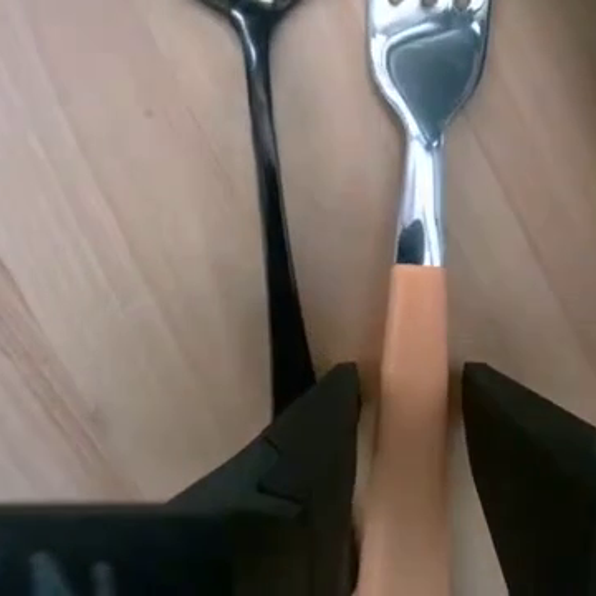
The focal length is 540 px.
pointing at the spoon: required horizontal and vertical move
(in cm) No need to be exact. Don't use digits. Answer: left by three centimetres and up by four centimetres
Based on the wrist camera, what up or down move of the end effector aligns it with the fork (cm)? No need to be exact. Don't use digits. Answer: up by three centimetres
